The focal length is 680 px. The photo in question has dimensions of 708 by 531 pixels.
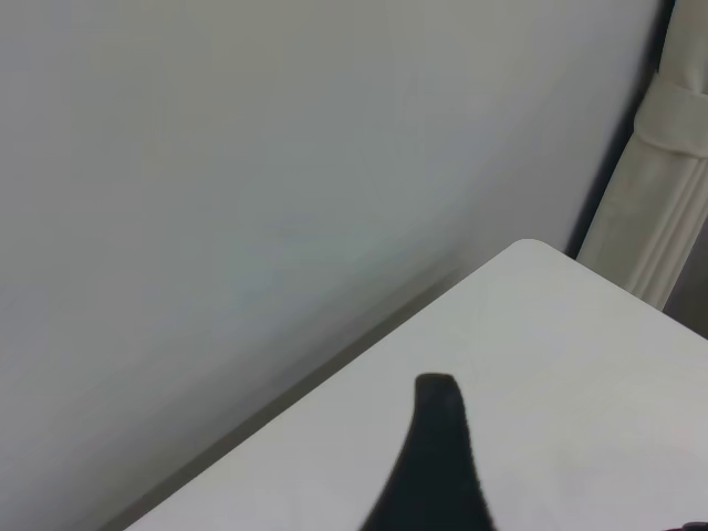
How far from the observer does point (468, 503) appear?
86 mm

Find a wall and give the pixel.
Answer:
[222,166]

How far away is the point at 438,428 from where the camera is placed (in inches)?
4.13

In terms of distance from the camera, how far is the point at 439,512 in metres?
0.083

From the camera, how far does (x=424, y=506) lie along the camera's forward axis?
84 mm

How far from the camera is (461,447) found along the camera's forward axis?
0.097 meters
